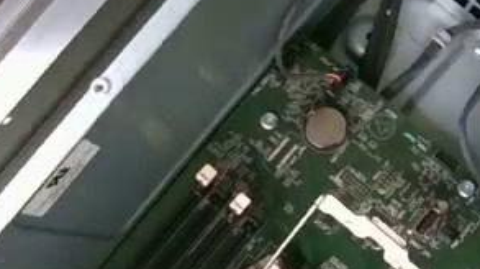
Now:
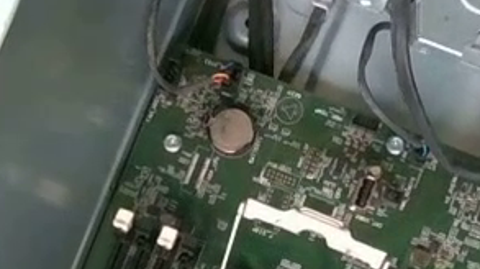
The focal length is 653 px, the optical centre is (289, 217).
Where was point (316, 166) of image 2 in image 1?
[390, 184]
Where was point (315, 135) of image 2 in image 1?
[397, 156]
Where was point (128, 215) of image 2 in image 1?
[212, 172]
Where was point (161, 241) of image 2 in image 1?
[233, 205]
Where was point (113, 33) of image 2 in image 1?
[261, 11]
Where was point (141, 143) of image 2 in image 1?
[241, 112]
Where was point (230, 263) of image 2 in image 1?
[288, 244]
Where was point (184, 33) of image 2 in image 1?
[309, 27]
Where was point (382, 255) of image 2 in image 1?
out of view
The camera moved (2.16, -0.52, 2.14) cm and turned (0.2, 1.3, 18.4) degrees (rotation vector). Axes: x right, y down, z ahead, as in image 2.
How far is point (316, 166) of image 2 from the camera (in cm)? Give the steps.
Match in image 1: (390, 184)
Lens distortion: small
Corrected for the turn = (390, 184) rotated by (-0.2, -1.3, -18.4) degrees = (360, 159)
Disparity in x = 360 - 316 = 44 px
Pixels from centre = 360 - 289 = 71 px
Depth = (focal length · move right - pixels from centre · move ahead) / disparity = (653 · 2.16 - 71 · 2.14) / 44 = (1410.48 - 151.94) / 44 = 1258.54 / 44 = 28.6 cm
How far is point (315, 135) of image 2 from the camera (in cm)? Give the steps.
Match in image 1: (397, 156)
Lens distortion: small
Corrected for the turn = (397, 156) rotated by (-0.2, -1.3, -18.4) degrees = (358, 130)
Disparity in x = 358 - 315 = 43 px
Pixels from centre = 358 - 289 = 69 px
Depth = (focal length · move right - pixels from centre · move ahead) / disparity = (653 · 2.16 - 69 · 2.14) / 43 = (1410.48 - 147.66) / 43 = 1262.82 / 43 = 29.4 cm
